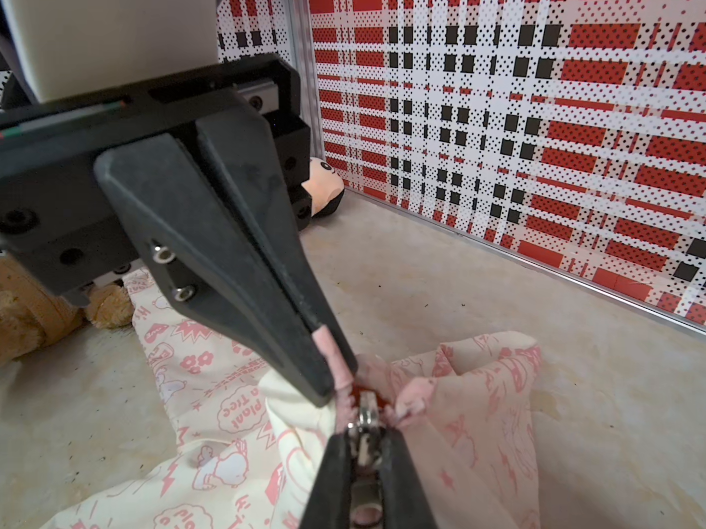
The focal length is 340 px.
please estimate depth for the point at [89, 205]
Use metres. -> Around 0.097 m
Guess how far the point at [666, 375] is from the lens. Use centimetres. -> Around 35.2 cm
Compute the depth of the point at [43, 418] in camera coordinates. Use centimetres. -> Around 34.4 cm
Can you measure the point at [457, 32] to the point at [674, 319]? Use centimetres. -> Around 46.6 cm
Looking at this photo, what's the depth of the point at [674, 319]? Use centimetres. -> Around 42.7 cm
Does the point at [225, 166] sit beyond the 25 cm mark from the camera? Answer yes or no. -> No
